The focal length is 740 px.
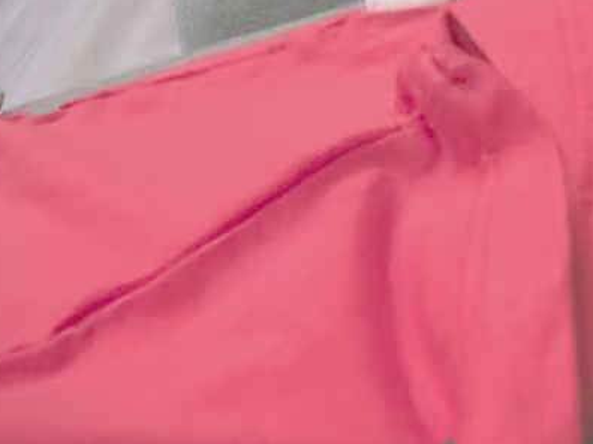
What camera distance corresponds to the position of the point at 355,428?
0.115 metres

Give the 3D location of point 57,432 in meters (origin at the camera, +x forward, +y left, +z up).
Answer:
(0.134, 0.040, -0.036)

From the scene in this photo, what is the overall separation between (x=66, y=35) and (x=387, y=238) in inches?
56.01

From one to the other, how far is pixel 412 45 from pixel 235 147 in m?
0.057

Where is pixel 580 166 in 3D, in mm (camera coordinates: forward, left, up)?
(140, -54, 12)

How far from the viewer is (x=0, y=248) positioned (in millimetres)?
222

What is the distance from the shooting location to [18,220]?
235 mm

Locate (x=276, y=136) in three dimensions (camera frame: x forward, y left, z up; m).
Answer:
(0.208, 0.004, 0.021)

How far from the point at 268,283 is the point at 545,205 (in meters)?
0.056

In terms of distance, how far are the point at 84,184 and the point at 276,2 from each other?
24.6cm

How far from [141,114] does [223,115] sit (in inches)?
1.41

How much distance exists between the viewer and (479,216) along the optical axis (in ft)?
0.413

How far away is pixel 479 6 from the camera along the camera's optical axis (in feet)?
0.700

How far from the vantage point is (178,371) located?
143 millimetres

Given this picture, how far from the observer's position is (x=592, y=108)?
0.154 metres

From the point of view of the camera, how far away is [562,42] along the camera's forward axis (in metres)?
0.179

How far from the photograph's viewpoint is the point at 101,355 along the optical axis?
16.0 cm

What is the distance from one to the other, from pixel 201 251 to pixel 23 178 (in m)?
0.112
